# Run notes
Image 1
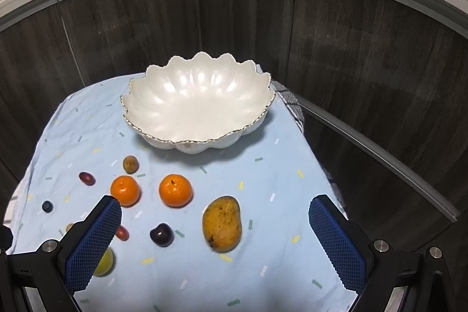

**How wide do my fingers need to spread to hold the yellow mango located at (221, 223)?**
~4.9 centimeters.

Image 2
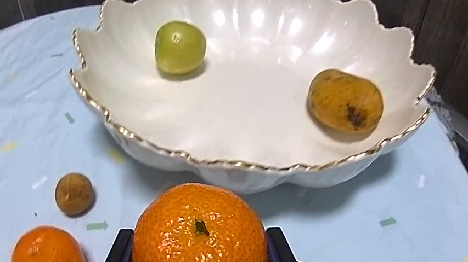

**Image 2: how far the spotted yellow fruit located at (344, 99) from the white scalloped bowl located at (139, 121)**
~15.3 centimeters.

